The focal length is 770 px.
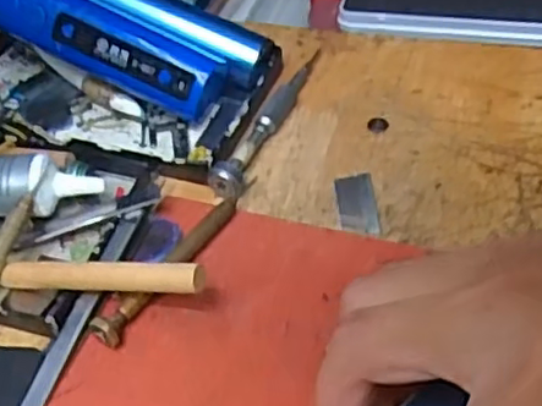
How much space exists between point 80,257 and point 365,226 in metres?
0.134

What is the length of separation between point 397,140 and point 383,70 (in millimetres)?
59

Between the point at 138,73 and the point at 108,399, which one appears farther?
the point at 138,73

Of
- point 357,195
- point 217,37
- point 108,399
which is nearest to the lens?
point 108,399

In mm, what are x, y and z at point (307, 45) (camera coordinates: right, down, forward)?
(22, -94, 460)

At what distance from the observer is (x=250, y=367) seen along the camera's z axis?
0.310 metres

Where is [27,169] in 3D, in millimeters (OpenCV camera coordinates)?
(-112, -16, 356)

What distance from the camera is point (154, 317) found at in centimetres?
33.0

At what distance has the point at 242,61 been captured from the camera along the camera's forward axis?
0.419m

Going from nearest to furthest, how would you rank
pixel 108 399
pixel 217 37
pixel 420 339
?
pixel 420 339
pixel 108 399
pixel 217 37

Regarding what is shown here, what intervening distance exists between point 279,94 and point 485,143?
11.0 centimetres

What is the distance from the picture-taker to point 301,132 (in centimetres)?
41.0

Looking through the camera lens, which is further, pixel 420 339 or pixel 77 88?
pixel 77 88

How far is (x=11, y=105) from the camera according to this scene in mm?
440

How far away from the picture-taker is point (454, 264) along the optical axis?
9.85 inches

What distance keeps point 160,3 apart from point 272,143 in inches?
4.02

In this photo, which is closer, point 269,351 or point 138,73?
point 269,351

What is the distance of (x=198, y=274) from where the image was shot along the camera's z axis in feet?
0.985

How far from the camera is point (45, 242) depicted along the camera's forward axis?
360 mm

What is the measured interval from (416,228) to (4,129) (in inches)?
8.60

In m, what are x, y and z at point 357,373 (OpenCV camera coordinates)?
(0.027, 0.053, 0.241)

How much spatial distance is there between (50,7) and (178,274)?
0.178 meters

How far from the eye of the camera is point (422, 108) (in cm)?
41.3
